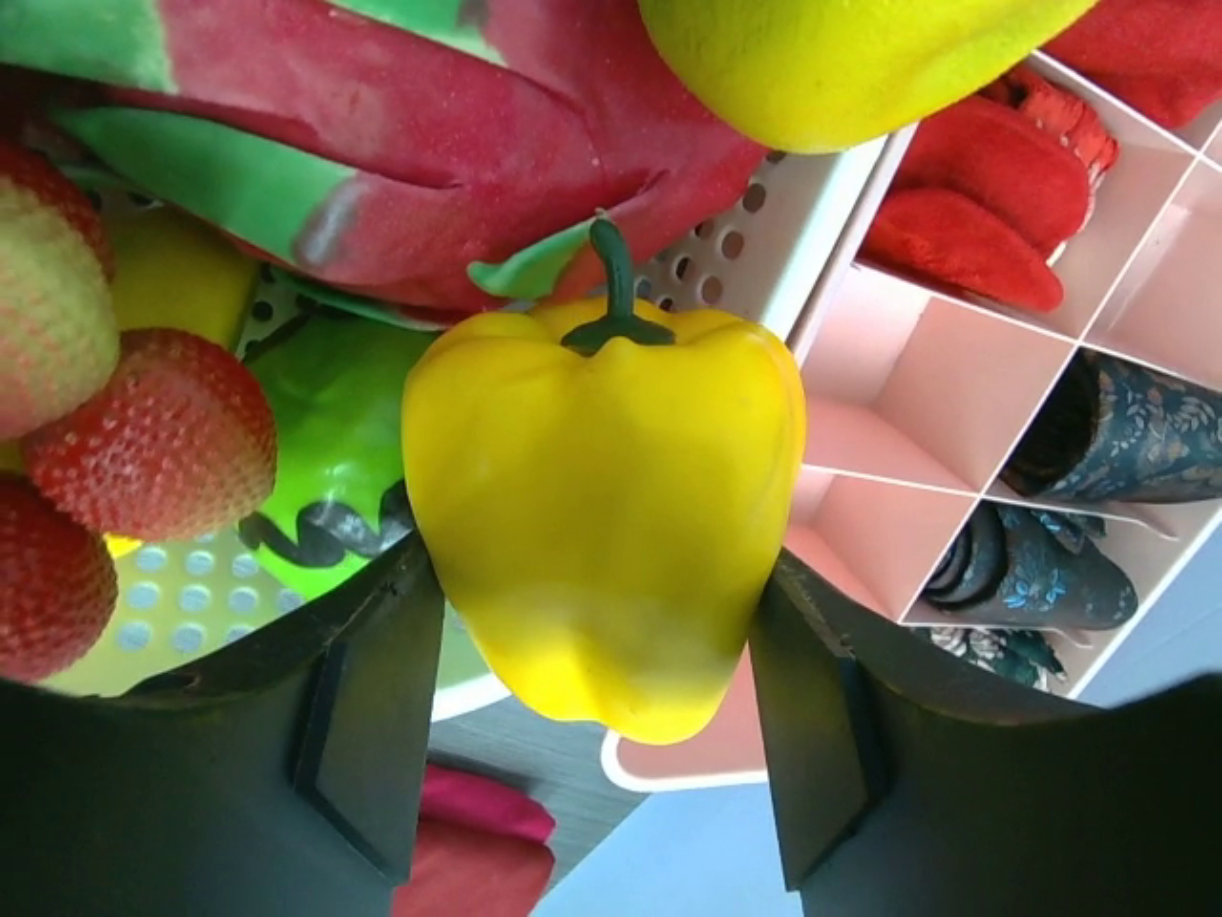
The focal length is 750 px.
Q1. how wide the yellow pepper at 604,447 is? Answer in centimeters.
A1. About 6.6cm

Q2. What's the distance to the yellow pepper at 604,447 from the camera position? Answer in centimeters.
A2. About 10.9cm

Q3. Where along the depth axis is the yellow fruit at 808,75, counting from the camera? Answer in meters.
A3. About 0.100m

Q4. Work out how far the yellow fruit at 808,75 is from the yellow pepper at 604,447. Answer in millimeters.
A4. About 58mm

